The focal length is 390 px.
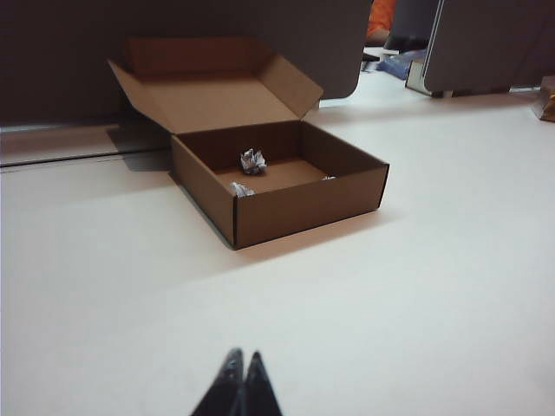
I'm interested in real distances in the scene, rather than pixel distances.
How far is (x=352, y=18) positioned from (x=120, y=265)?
66.2 cm

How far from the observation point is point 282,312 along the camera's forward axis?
1.103 feet

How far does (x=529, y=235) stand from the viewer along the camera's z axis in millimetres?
476

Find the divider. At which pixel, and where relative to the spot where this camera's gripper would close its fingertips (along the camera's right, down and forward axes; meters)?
(173, 27), offset (-0.176, -0.342, 0.566)

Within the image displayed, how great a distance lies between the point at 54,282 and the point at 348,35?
0.70 m

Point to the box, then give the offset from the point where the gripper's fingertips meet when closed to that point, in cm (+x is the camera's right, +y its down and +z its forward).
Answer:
[286,194], offset (1.1, -5.3, 31.0)

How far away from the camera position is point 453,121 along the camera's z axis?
852 mm

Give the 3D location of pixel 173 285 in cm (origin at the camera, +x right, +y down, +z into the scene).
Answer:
(-10.0, 6.9, 35.6)

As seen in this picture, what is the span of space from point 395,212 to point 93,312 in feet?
1.16

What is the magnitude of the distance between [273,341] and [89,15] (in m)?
0.58

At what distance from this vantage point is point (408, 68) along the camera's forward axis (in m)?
1.15

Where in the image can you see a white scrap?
(328, 178)

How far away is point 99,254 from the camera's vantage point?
0.39 m

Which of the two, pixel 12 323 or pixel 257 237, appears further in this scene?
pixel 257 237

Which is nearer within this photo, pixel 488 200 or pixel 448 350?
pixel 448 350

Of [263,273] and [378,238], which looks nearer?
[263,273]

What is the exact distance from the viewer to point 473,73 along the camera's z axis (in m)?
1.03

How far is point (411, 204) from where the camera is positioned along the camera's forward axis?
0.52m

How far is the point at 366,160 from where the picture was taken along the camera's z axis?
0.50 metres

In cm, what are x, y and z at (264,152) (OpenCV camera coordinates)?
(-3.0, -8.5, 59.4)
